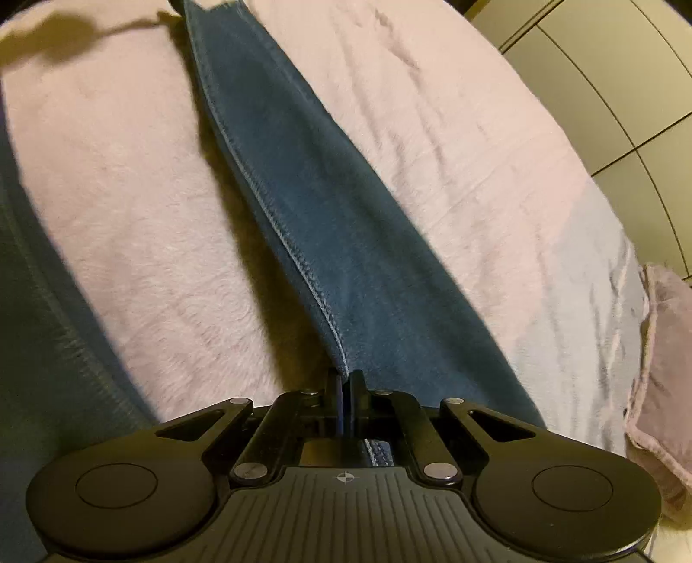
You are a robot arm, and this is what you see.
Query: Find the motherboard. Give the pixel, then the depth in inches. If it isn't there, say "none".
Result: none
